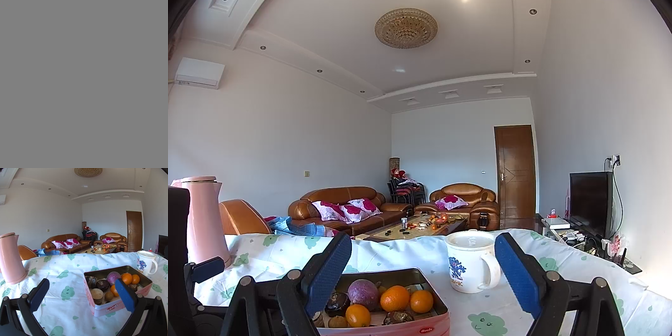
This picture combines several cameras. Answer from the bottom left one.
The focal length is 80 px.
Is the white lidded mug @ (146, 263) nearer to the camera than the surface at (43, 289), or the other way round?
surface at (43, 289)
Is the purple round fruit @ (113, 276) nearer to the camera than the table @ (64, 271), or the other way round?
purple round fruit
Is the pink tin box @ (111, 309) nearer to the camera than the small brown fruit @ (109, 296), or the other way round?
pink tin box
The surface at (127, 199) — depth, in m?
3.170
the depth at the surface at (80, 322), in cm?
12.3
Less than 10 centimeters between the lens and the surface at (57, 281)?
no
